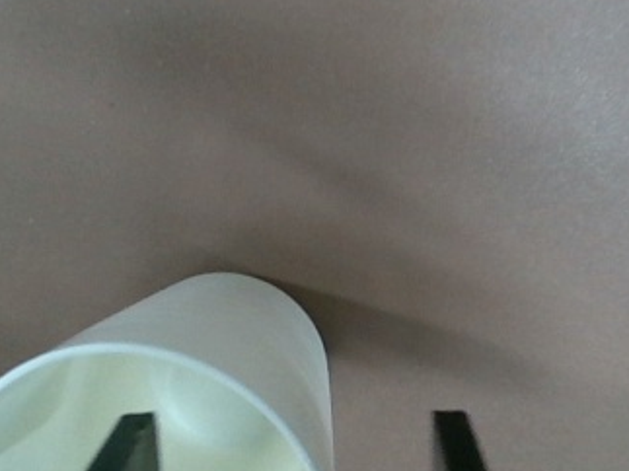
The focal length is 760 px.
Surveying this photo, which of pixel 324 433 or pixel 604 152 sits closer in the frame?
pixel 324 433

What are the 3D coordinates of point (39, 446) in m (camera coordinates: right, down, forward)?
(-0.062, 0.048, 0.178)

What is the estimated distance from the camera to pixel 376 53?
0.638ft

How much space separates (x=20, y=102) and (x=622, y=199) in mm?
166

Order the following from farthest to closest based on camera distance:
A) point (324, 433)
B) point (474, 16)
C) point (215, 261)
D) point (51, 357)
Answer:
point (215, 261) → point (474, 16) → point (324, 433) → point (51, 357)

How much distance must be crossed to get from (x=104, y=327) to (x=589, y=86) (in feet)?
0.431

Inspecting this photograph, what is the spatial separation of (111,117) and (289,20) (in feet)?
0.183

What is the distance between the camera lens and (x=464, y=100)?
19.4 cm

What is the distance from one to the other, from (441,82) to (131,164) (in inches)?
3.45

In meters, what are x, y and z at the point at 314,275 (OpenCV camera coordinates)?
(0.000, 0.011, 0.211)

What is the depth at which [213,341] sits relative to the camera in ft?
0.491

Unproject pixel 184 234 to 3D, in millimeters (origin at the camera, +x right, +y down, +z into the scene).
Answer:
(-36, -1, 213)

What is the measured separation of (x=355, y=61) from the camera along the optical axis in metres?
0.196

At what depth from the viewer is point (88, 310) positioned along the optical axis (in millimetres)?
221

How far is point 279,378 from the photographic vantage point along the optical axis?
0.153 m

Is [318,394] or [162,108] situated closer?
[318,394]

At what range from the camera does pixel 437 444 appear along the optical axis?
0.148m

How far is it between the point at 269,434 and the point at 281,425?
8.8 centimetres

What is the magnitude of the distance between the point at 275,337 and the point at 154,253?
0.059 m

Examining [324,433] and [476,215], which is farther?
[476,215]

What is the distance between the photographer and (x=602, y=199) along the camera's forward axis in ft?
0.644

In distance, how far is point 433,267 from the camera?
206 mm

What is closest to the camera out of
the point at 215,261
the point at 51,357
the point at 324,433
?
the point at 51,357
